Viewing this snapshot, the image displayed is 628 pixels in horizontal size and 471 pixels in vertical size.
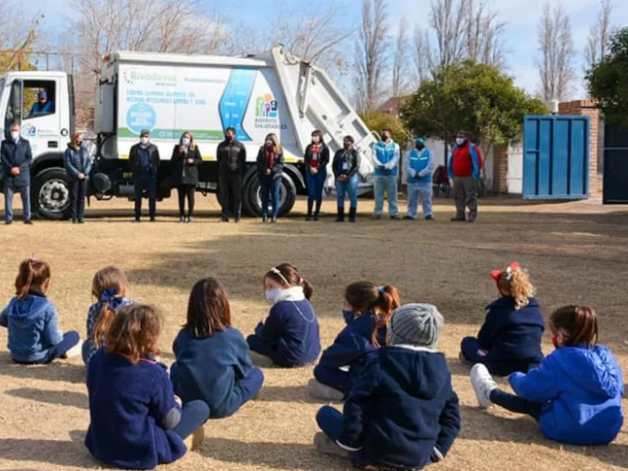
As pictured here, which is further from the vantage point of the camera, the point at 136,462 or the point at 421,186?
the point at 421,186

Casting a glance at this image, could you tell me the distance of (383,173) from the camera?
65.7ft

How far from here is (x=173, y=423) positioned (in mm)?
4927

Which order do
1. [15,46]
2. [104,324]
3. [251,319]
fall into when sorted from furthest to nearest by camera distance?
[15,46] > [251,319] > [104,324]

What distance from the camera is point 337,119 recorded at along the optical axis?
826 inches

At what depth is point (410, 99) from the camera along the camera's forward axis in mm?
31734

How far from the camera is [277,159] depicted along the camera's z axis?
61.5 ft

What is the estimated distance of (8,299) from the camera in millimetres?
9870

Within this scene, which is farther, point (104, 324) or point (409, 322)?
point (104, 324)

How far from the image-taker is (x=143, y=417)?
15.9 ft

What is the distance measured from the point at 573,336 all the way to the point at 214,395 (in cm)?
207

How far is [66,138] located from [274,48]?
15.5 feet

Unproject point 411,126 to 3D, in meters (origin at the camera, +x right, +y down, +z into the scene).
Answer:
(3.15, -3.52, 31.84)

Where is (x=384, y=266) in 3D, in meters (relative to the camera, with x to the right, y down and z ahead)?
(0.89, 0.39, 12.38)

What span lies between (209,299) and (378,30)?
53.5m

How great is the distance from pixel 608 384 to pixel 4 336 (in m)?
5.03

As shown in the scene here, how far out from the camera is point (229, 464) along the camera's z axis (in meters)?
5.07

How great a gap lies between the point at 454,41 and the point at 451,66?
22.3 metres

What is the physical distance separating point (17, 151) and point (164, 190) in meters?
3.42

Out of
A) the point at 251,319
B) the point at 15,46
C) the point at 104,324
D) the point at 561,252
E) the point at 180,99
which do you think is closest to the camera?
the point at 104,324

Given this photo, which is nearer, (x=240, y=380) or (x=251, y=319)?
(x=240, y=380)

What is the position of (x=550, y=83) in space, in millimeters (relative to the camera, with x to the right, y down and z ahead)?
(16062, -10336, 66716)

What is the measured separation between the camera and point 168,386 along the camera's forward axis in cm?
491
